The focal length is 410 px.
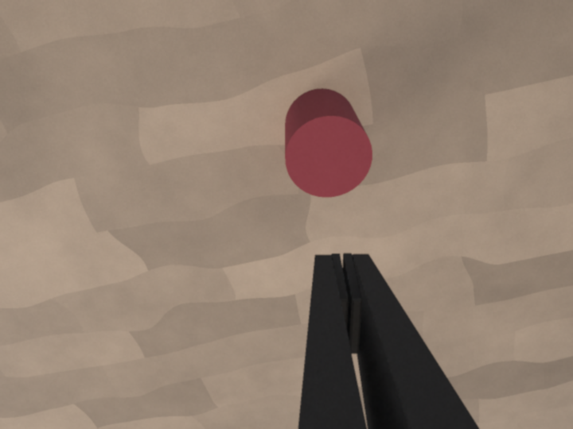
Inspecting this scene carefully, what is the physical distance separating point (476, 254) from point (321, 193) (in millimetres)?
145

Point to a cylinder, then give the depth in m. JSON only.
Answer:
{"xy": [325, 144], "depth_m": 0.187}

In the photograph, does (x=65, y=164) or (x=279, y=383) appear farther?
(x=279, y=383)

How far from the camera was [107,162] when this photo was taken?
0.810ft

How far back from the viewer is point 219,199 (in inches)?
10.23

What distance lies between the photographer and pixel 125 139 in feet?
0.786

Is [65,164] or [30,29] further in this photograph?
[65,164]

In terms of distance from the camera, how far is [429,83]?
0.736 ft

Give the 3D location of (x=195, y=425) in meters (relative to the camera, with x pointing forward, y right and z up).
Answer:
(0.376, -0.084, -0.194)

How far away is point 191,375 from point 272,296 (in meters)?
0.110

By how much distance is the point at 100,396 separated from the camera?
0.355 m

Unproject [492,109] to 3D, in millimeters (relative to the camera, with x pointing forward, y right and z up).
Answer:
(232, 116, 60)

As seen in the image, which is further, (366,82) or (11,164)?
(11,164)

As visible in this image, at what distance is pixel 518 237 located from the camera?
275 mm

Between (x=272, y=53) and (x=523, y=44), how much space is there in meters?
0.131

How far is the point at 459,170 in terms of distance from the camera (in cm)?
25.0

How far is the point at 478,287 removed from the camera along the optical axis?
29.6cm

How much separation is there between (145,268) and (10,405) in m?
0.208
